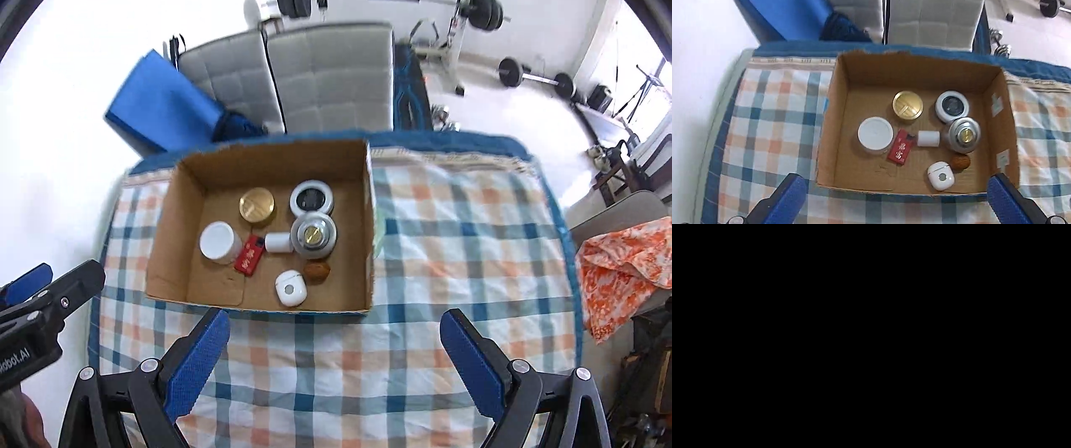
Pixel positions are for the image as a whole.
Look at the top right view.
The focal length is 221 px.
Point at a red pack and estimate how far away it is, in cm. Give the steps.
Position in the image: (901, 151)
Endpoints: (893, 163), (908, 133)
Apparent size = sqrt((908 - 893)^2 + (163 - 133)^2) = 34 px
Real size ≈ 6.8 cm
Depth = focal length * real size / apparent size = 221 * 6.8 / 34 = 44.2 cm
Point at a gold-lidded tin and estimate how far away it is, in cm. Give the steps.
Position in the image: (907, 105)
Endpoints: (892, 106), (923, 106)
Apparent size = 923 - 892 = 31 px
Real size ≈ 6.6 cm
Depth = focal length * real size / apparent size = 221 * 6.6 / 31 = 47.1 cm
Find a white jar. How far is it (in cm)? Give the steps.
Position in the image: (874, 134)
Endpoints: (862, 121), (888, 146)
Apparent size = sqrt((888 - 862)^2 + (146 - 121)^2) = 36 px
Real size ≈ 7.1 cm
Depth = focal length * real size / apparent size = 221 * 7.1 / 36 = 43.6 cm
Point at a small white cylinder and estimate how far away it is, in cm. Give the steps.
Position in the image: (927, 138)
Endpoints: (917, 139), (940, 139)
Apparent size = 940 - 917 = 23 px
Real size ≈ 4.6 cm
Depth = focal length * real size / apparent size = 221 * 4.6 / 23 = 44.2 cm
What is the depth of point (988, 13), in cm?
178.3
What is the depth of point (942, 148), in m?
0.455
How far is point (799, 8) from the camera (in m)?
0.750
